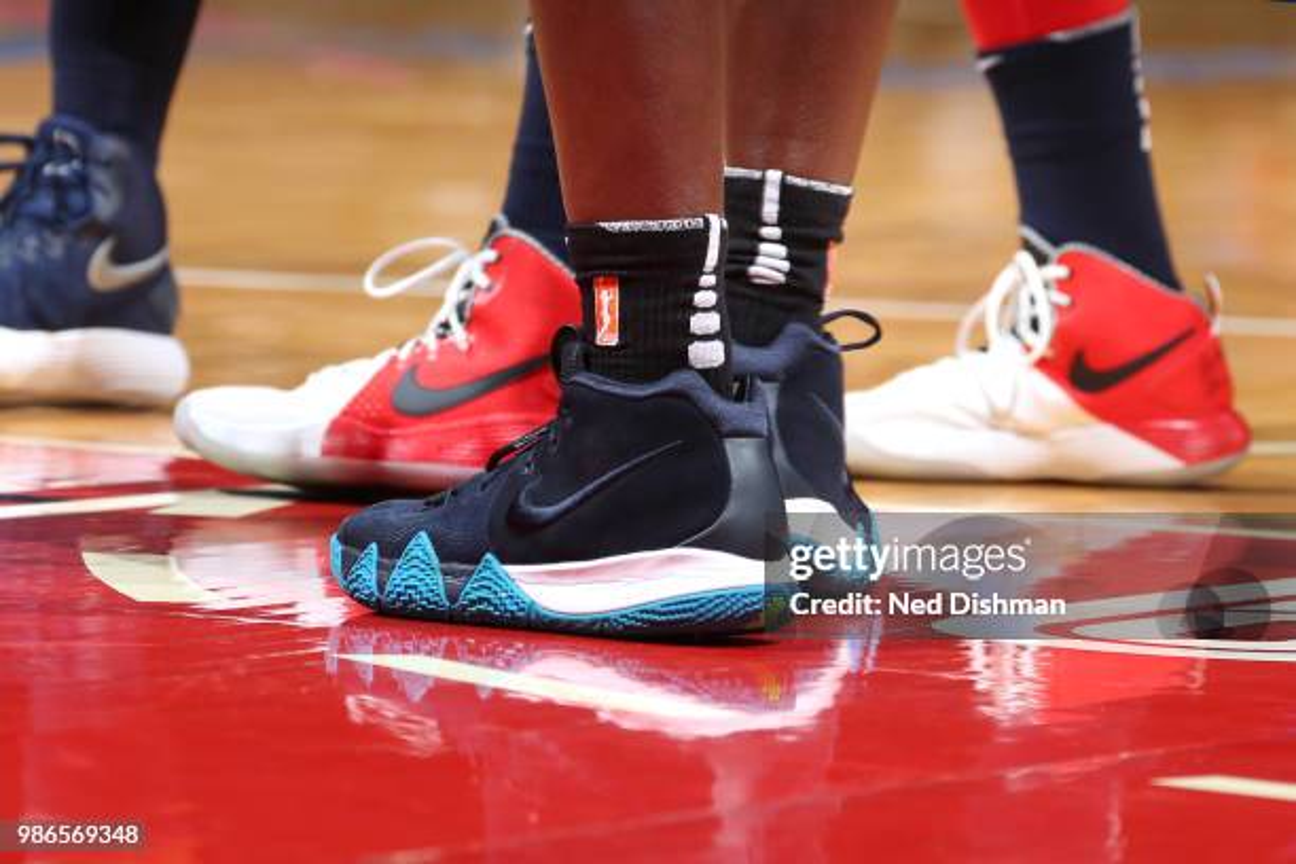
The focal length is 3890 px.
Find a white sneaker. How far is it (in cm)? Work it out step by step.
Location: (1062, 384)
Opposite edges: (850, 418), (1222, 363)
Apparent span = √((1222 - 850)² + (418 - 363)²) = 376 px
Real span ≈ 28.2 cm
Depth = focal length × real span / apparent span = 3890 × 28.2 / 376 = 291.8 cm
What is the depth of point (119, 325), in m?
3.143
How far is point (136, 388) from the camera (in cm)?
314.5
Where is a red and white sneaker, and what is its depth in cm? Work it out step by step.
Location: (409, 384)
Opposite edges: (223, 464), (579, 299)
Apparent span = √((579 - 223)² + (464 - 299)²) = 392 px
Real span ≈ 27.3 cm
Depth = focal length × real span / apparent span = 3890 × 27.3 / 392 = 270.9 cm
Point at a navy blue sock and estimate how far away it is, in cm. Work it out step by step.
Location: (1083, 142)
Opposite edges: (1045, 39), (1167, 284)
Apparent span = √((1167 - 1045)² + (284 - 39)²) = 274 px
Real span ≈ 20.8 cm
Depth = focal length × real span / apparent span = 3890 × 20.8 / 274 = 295.3 cm
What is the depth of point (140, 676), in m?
2.118
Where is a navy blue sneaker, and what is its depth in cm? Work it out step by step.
Location: (591, 522)
Opposite edges: (333, 572), (778, 483)
Apparent span = √((778 - 333)² + (572 - 483)²) = 454 px
Real span ≈ 26.0 cm
Depth = focal length × real span / apparent span = 3890 × 26.0 / 454 = 222.8 cm
